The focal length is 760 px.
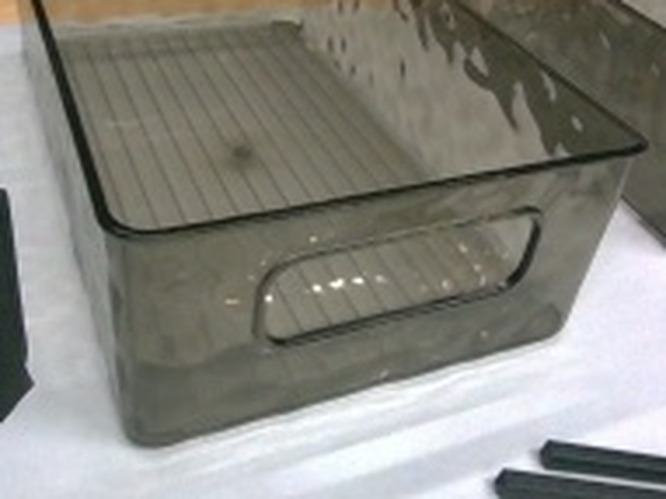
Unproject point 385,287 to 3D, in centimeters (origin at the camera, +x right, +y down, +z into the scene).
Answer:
(1.8, 1.3, 26.9)

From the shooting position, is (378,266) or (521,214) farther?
(378,266)

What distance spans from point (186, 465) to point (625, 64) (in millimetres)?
232

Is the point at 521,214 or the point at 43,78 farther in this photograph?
the point at 43,78

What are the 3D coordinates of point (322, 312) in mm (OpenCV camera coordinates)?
(-4, 21, 255)

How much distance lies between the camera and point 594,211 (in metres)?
0.223

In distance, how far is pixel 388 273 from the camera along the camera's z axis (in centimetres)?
27.4

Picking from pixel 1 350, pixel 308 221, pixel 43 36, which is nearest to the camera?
pixel 1 350

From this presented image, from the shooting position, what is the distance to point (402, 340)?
222mm

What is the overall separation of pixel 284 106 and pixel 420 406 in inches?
6.99

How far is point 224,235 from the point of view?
0.551 ft

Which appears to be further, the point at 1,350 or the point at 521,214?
the point at 521,214

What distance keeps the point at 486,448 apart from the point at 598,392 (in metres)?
0.047

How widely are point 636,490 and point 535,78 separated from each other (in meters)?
0.132

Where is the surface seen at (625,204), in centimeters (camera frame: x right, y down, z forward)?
(12.7, -2.0, 33.0)

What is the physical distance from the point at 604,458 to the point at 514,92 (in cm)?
12.5

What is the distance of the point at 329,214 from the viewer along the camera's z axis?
0.576ft

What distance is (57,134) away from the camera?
23.8 centimetres

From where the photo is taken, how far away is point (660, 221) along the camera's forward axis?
31.0 cm

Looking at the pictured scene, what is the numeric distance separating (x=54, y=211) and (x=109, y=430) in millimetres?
104

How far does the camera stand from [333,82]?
0.380 metres

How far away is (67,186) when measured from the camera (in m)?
0.238

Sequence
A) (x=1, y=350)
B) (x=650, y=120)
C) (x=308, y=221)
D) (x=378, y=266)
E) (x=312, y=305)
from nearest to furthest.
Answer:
1. (x=1, y=350)
2. (x=308, y=221)
3. (x=312, y=305)
4. (x=378, y=266)
5. (x=650, y=120)
